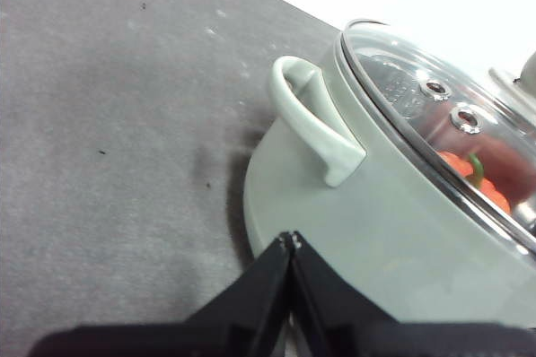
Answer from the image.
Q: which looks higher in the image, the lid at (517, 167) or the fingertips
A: the lid at (517, 167)
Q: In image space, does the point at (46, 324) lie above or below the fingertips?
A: below
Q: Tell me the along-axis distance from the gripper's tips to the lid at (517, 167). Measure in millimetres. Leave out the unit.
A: 140
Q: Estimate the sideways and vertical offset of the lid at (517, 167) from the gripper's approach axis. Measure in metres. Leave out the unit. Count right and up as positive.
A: (0.152, -0.027)
